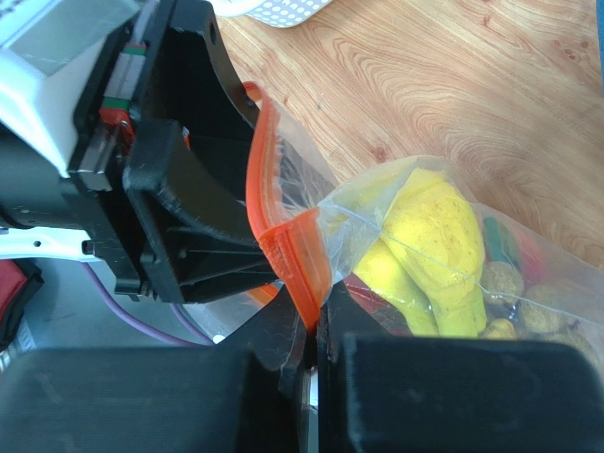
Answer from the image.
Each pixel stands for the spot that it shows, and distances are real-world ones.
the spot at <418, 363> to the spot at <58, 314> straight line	76.3 cm
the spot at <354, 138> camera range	39.7 cm
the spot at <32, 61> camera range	9.4 cm
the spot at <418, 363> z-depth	3.3 cm
